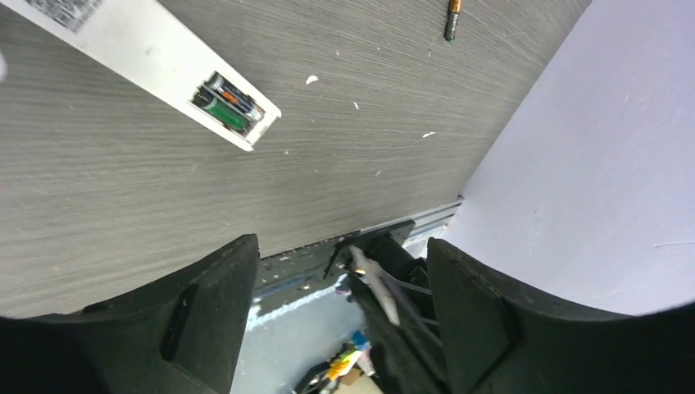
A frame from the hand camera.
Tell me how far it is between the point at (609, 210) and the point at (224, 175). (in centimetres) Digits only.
63.1
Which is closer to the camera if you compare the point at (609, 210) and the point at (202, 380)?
point at (202, 380)
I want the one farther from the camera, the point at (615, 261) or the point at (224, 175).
point at (615, 261)
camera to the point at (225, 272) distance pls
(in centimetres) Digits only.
10.9
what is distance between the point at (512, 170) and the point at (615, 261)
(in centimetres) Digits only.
23.0
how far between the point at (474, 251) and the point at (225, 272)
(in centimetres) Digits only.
73.1
